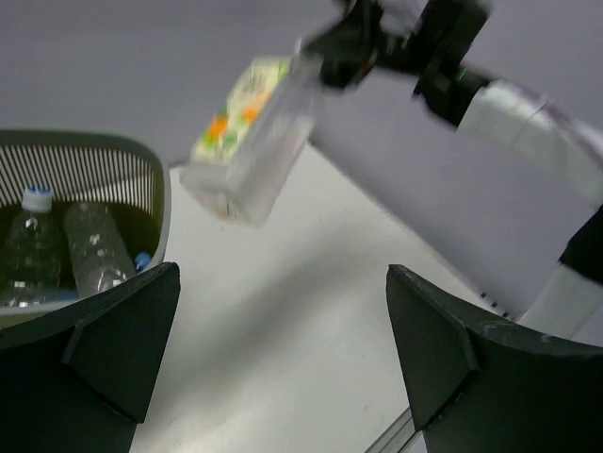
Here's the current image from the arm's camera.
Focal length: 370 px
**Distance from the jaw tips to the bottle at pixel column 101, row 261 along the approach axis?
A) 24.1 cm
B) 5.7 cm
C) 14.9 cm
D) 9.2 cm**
C

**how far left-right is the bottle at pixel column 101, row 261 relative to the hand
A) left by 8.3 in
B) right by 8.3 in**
A

